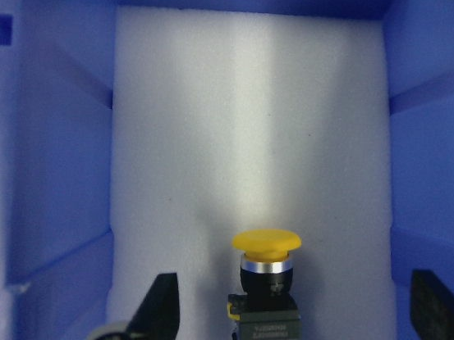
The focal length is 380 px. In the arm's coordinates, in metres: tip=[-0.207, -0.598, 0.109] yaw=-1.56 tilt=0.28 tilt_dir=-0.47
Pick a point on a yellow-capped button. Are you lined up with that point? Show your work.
Yellow-capped button: pixel (261, 245)
Spot straight below the gripper: (277, 266)
Error right in the picture ≈ -0.008 m
Error up in the picture ≈ 0.010 m
Picture right, in the arm's axes = (cos(yaw), sin(yaw)) = (cos(-1.56), sin(-1.56)) = (0.011, -1.000)
Picture up, in the arm's axes = (-sin(yaw), cos(yaw)) = (1.000, 0.011)
Move = error right * picture right + error up * picture up = -0.008 * (0.011, -1.000) + 0.010 * (1.000, 0.011) = (0.010, 0.008) m
Goal = tip + move = (-0.207, -0.598) + (0.010, 0.008) = (-0.197, -0.590) m
Distance to move = sqrt(0.010^2 + 0.008^2) = 0.013 m
Lined up (within 0.02 m)? 0.013 < 0.02, so yes
